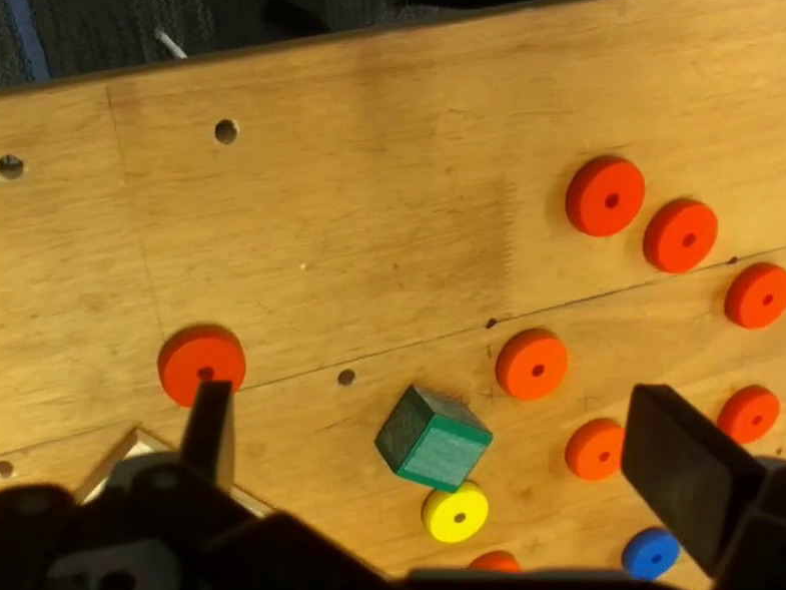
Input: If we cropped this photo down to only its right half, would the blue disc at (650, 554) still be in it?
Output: yes
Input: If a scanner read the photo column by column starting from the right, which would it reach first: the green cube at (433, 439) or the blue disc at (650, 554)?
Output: the blue disc
